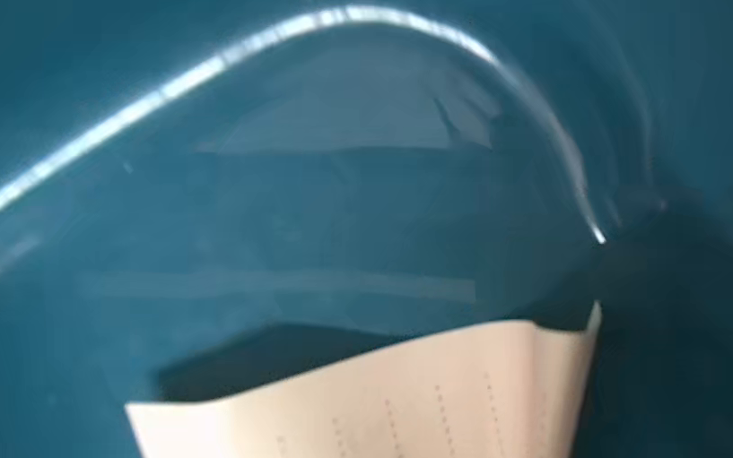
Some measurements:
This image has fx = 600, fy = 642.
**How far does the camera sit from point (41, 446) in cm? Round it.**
11

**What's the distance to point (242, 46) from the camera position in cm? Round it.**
9

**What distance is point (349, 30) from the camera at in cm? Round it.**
9

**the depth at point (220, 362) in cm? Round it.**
11

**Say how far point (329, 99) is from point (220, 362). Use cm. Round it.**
4

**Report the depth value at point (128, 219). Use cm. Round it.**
10

